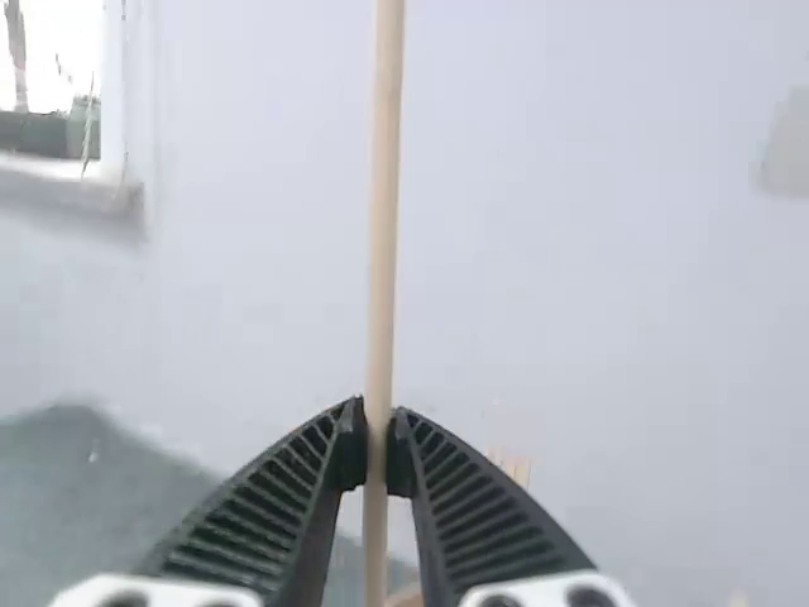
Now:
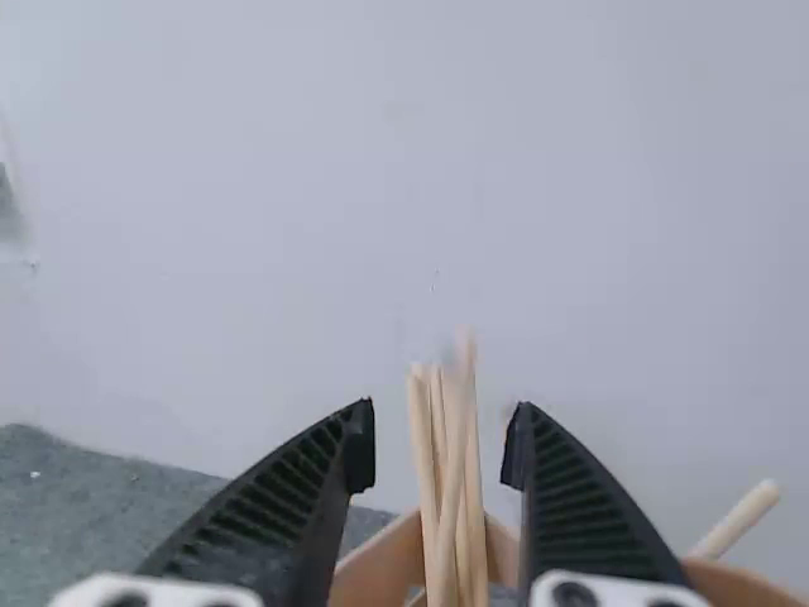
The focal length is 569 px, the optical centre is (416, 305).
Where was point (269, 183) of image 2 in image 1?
[364, 237]
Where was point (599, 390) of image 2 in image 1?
[606, 465]
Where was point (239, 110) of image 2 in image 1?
[353, 174]
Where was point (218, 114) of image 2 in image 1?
[335, 173]
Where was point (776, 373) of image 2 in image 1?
[756, 482]
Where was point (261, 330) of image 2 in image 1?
[324, 353]
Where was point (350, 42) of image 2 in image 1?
[458, 144]
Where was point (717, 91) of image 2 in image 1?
[746, 249]
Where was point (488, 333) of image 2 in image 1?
[521, 397]
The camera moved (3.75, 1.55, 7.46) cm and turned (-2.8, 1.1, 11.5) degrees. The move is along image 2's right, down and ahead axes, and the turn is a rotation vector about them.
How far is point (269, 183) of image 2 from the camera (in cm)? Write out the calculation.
Same point in image 1: (364, 237)
Lens distortion: small
With the camera's turn undone = (364, 237) rotated by (2.8, -1.1, -11.5) degrees = (337, 222)
Disparity in x = 337 − 269 = 68 px
Pixels from centre = 337 − 416 = -79 px
Depth = (focal length × move right − pixels from centre × move ahead) ÷ disparity = (569 × 3.75 − (-79) × 7.46) ÷ 68 = (2133.75 − (-589.34)) ÷ 68 = 2723.09 ÷ 68 = 40.0 cm
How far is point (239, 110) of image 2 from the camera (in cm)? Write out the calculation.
Same point in image 1: (353, 174)
Lens distortion: small
With the camera's turn undone = (353, 174) rotated by (2.8, -1.1, -11.5) degrees = (313, 161)
Disparity in x = 313 − 239 = 74 px
Pixels from centre = 313 − 416 = -103 px
Depth = (focal length × move right − pixels from centre × move ahead) ÷ disparity = (569 × 3.75 − (-103) × 7.46) ÷ 74 = (2133.75 − (-768.38)) ÷ 74 = 2902.13 ÷ 74 = 39.2 cm
